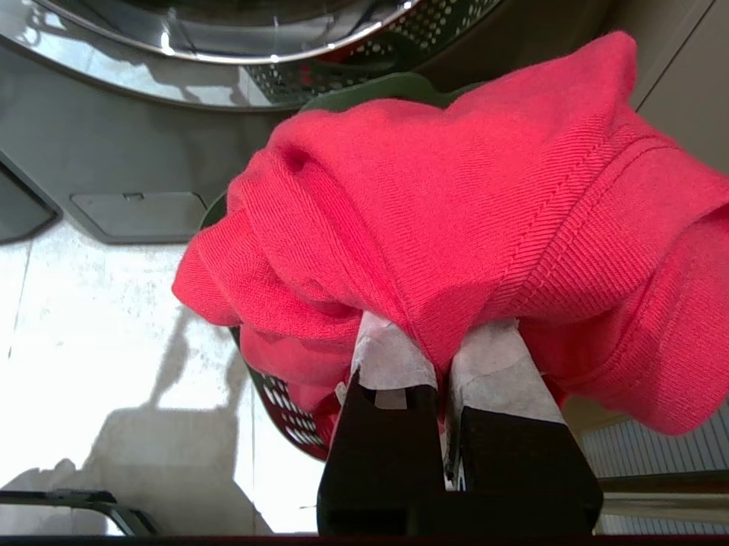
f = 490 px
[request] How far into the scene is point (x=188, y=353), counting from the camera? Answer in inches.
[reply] It's about 28.1 inches away.
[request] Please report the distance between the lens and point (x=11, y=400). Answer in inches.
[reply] I'd estimate 27.0 inches.
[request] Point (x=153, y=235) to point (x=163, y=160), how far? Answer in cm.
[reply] About 19.6 centimetres.
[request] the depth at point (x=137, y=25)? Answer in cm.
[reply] The depth is 41.5 centimetres.
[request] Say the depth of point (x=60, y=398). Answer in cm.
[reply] 68.7 centimetres from the camera.
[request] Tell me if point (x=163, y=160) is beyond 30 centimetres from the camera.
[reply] yes
